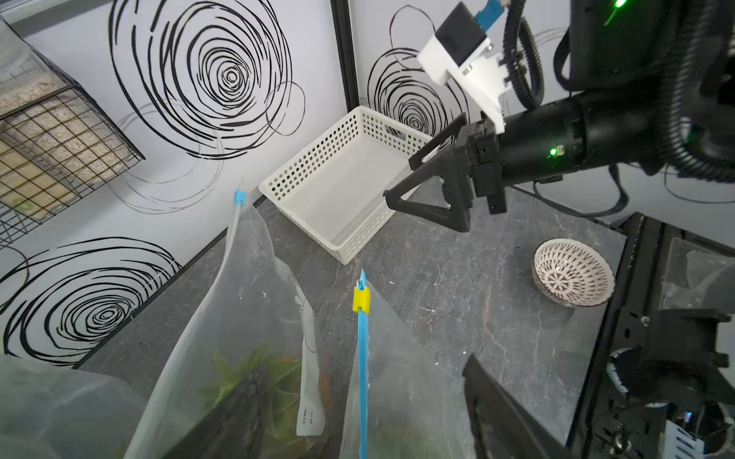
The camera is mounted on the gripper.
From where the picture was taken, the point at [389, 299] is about 481 mm away.
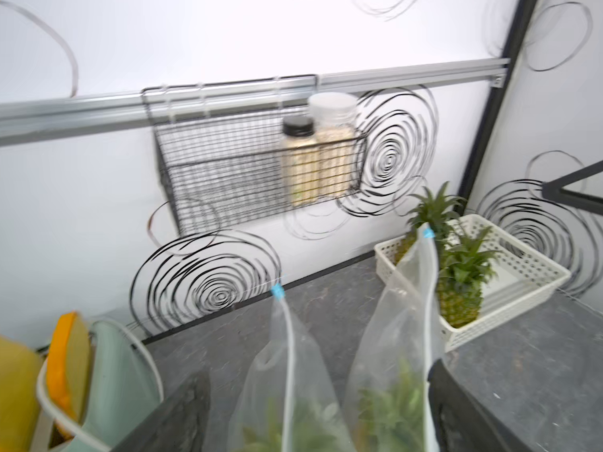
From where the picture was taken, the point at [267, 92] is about 430 mm away.
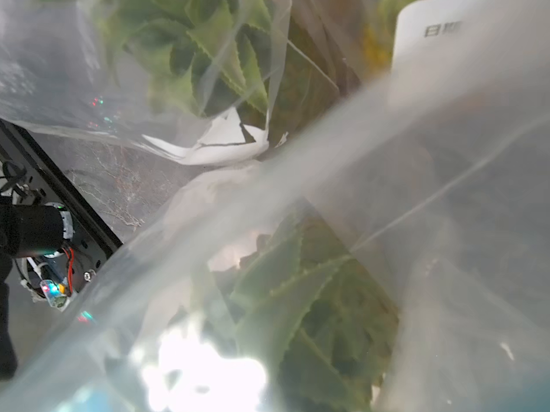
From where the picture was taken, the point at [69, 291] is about 379 mm away.
